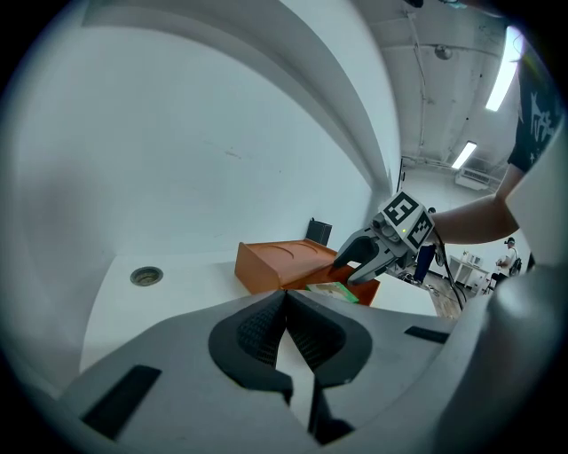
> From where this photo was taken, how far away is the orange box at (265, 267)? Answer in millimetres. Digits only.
223
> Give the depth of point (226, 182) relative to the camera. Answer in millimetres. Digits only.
342
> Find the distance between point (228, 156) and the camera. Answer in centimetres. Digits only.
32.0
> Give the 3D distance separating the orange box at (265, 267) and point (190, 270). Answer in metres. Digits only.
0.186
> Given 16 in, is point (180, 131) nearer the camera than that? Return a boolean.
true
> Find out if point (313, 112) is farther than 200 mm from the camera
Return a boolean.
true
